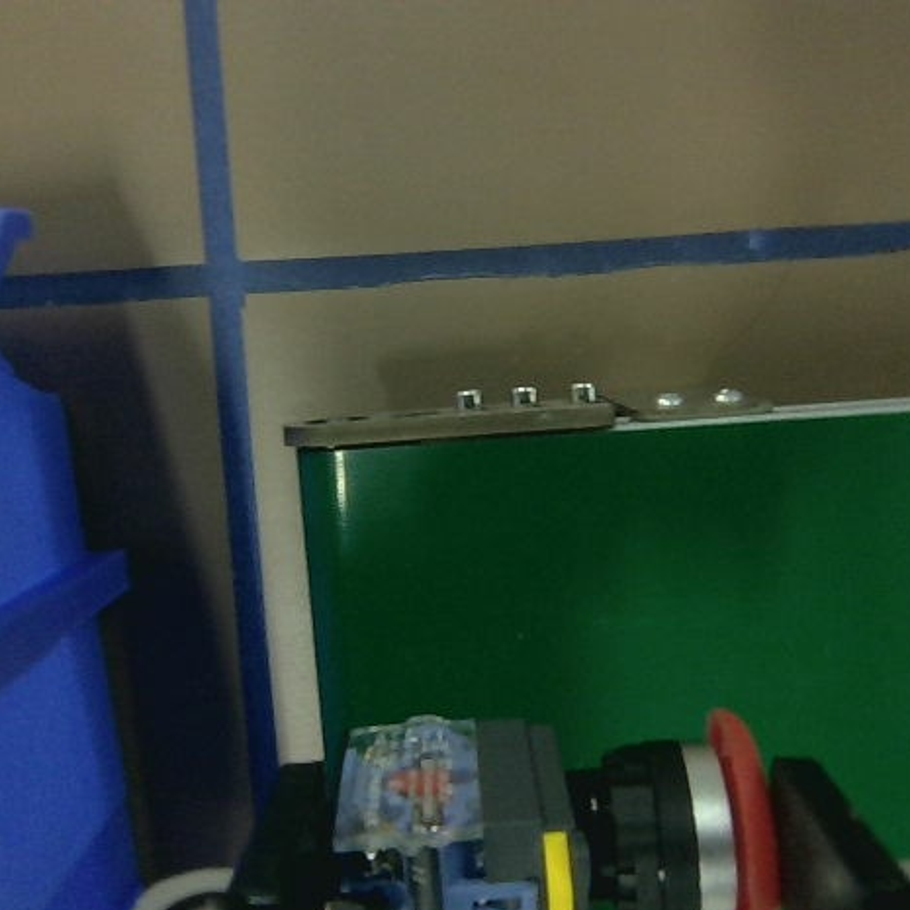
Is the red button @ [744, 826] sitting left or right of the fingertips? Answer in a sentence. With the gripper as reference, the red button @ [744, 826] sits to the right.
